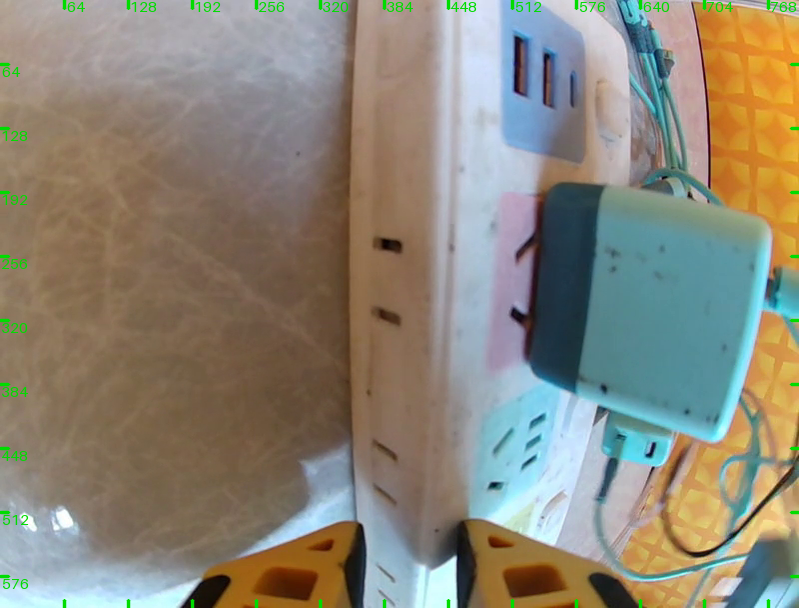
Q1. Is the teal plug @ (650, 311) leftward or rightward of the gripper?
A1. right

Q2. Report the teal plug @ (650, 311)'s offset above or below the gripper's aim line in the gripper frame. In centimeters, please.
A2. up 5.8

